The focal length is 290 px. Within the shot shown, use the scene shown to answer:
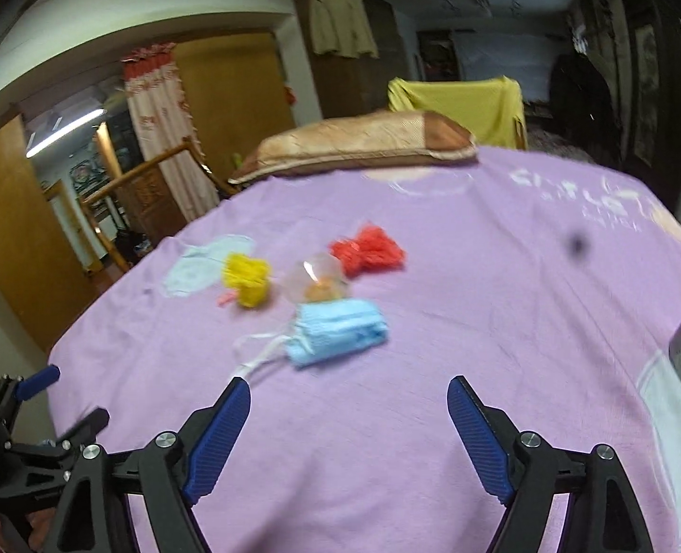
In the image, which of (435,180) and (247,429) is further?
(435,180)

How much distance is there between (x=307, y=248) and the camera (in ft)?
1.18

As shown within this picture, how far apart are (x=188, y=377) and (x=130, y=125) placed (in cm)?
426.5

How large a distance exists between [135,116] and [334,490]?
2.08m

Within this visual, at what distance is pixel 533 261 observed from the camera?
24.5 centimetres

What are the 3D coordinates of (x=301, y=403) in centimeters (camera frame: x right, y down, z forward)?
(-2.7, 8.6, 18.5)

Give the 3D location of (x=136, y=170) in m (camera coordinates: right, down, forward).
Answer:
(-0.780, -0.425, 0.863)

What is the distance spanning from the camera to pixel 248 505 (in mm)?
127

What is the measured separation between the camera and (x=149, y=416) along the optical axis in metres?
0.19

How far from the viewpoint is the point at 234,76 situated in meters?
1.80

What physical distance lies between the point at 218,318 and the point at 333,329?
0.15 m

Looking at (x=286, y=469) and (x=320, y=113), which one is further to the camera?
(x=320, y=113)

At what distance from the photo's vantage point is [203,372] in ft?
0.74

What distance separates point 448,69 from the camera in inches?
147.40

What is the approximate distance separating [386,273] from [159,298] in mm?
310

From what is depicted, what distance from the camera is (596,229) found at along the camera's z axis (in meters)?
0.27

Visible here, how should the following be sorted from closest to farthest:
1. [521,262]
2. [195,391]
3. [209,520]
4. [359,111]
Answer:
1. [209,520]
2. [195,391]
3. [521,262]
4. [359,111]

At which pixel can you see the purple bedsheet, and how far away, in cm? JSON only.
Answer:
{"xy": [443, 336], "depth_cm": 20.5}
